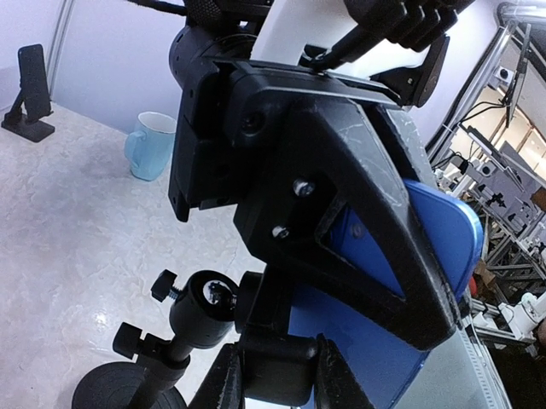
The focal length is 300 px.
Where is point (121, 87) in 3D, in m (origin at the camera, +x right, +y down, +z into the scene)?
(-0.380, -0.294, 0.649)

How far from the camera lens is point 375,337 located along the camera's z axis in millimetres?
98

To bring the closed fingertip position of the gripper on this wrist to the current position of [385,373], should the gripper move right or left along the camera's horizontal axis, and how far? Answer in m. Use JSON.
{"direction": "right", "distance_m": 0.040}

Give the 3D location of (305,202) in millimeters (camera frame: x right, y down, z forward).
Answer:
(10, -1, 96)

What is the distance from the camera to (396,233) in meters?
0.075

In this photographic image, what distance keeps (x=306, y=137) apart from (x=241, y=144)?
1.9cm

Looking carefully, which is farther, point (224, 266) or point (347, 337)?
point (224, 266)

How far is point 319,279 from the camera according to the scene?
10.0 centimetres

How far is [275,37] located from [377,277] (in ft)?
0.290

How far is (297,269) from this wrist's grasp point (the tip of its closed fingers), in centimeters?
3.1

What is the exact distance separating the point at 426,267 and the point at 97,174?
54.5cm

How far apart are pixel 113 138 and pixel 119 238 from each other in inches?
11.98

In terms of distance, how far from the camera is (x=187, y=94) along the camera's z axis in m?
0.086

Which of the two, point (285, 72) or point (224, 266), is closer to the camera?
point (285, 72)

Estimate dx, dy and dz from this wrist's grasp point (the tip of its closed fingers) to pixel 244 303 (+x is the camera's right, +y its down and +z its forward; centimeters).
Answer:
(-1.2, -1.3, 1.6)

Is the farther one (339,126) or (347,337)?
(347,337)

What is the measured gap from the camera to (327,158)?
8.0cm

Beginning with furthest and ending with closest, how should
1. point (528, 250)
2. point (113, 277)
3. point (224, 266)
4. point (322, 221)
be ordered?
point (528, 250) → point (224, 266) → point (113, 277) → point (322, 221)

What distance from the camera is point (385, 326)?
85 millimetres

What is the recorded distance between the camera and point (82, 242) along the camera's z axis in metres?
0.353

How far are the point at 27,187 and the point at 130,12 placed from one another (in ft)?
1.535

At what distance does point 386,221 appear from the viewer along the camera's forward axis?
7.6 cm

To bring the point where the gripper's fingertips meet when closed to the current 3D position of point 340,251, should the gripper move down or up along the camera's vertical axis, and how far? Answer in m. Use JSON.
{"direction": "up", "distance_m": 0.034}

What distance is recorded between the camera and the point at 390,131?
0.304 feet

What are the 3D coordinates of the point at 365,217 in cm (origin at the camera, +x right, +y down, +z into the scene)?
(2.5, 0.3, 8.0)

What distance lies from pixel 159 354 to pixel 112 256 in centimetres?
26.2

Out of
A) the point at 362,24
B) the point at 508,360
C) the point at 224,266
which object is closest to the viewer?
the point at 362,24
